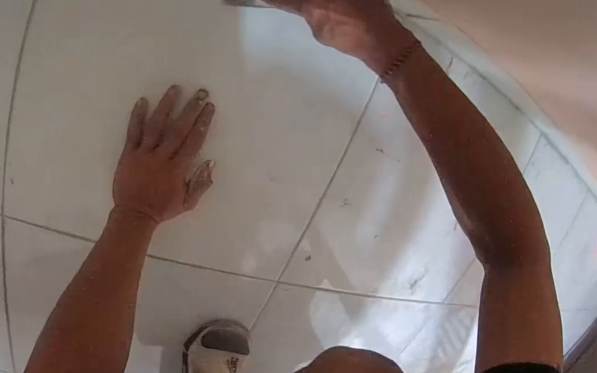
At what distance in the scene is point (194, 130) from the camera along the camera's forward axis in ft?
1.169

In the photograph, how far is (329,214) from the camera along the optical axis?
0.486m

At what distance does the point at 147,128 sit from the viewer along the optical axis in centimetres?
34.5

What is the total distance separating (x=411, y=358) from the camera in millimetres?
773

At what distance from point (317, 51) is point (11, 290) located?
0.544m

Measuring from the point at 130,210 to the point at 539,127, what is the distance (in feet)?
2.252

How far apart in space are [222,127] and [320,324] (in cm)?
40.1

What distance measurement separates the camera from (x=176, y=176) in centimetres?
36.1

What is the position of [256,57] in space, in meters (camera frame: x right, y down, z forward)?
(-0.042, -0.141, 0.368)

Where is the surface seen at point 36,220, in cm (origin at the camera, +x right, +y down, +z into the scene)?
(-32.7, 4.3, 35.7)

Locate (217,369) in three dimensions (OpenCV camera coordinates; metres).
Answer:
(-0.121, 0.299, 0.512)

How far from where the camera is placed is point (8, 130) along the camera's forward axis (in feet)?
0.976

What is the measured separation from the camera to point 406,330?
2.304 ft

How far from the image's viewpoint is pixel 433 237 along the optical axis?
58.4cm

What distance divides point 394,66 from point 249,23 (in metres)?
0.162

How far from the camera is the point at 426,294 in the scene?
656 millimetres

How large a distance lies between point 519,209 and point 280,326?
422 mm
